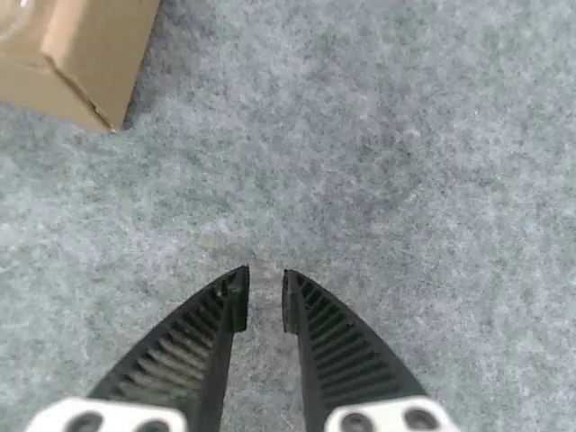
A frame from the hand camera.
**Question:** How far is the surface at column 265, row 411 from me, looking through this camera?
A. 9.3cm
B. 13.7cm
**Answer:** B.

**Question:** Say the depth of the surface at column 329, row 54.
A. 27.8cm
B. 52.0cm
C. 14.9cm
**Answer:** C.

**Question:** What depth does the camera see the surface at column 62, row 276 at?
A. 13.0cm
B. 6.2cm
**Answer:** A.

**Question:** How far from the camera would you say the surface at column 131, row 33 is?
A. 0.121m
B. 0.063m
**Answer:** A.

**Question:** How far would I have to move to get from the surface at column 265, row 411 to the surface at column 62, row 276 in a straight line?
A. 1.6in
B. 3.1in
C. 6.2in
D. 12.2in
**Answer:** B.

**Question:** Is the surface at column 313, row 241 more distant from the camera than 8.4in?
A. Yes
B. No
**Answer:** B.

